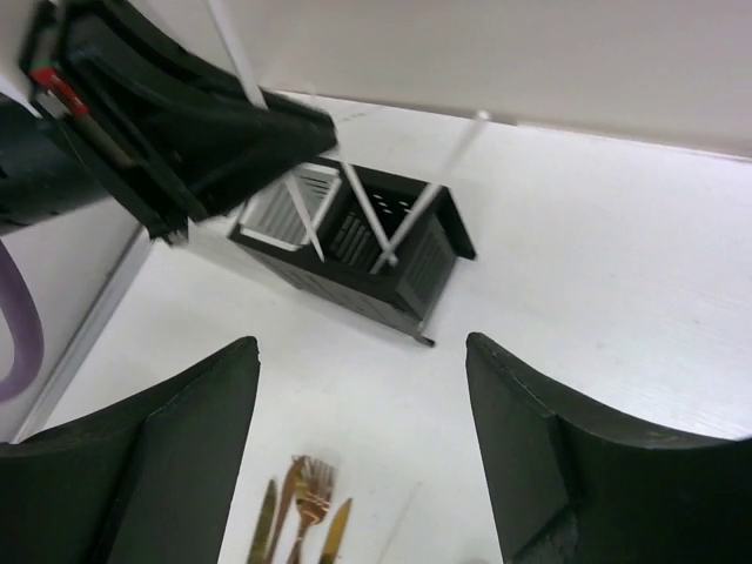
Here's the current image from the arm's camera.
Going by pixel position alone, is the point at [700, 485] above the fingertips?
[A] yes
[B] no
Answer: B
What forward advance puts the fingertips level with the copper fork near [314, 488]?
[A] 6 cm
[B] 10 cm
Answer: A
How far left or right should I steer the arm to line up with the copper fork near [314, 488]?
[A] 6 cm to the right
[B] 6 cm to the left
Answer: B
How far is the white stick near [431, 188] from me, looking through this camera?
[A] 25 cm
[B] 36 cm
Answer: B
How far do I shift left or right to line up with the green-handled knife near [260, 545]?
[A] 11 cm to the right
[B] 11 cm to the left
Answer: B
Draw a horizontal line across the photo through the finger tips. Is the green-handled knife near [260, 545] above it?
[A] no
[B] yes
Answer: A
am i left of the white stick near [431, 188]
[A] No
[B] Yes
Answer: B
